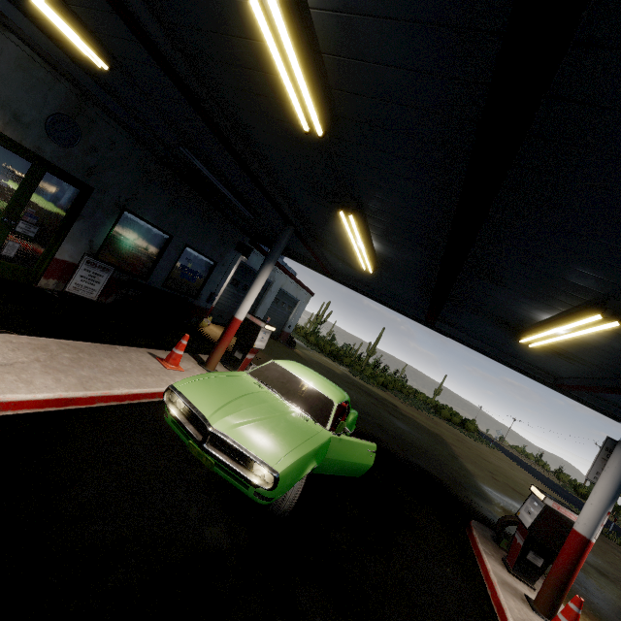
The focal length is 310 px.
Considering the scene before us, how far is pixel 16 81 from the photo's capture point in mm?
5266

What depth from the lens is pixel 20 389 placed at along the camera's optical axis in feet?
10.9

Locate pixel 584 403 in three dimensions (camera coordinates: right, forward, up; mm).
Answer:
(7090, 8031, -2397)

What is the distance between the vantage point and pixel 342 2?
2.05 metres

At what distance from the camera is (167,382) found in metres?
5.41

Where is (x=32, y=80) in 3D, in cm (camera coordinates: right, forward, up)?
(-484, 540, 401)

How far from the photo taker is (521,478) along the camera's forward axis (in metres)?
23.5

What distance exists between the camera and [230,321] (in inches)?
284

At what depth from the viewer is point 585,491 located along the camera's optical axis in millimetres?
41438

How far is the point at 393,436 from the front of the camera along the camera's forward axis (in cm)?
1251

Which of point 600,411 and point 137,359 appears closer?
point 137,359

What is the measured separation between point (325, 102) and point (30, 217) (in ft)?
22.2

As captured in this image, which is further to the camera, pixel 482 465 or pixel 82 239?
pixel 482 465

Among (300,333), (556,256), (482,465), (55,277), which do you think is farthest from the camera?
(300,333)

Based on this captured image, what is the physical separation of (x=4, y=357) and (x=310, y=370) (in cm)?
455

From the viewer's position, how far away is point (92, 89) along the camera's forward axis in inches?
236

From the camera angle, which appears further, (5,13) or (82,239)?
(82,239)

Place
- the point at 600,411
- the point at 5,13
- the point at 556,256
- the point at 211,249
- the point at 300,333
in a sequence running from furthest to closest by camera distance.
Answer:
the point at 300,333, the point at 211,249, the point at 600,411, the point at 5,13, the point at 556,256

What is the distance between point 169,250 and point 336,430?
23.6 feet

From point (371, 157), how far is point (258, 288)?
440 centimetres

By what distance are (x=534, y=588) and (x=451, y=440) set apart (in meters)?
20.5

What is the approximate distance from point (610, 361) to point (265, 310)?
1500 cm

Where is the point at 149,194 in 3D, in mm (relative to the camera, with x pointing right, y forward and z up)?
(-4198, 8117, 3031)
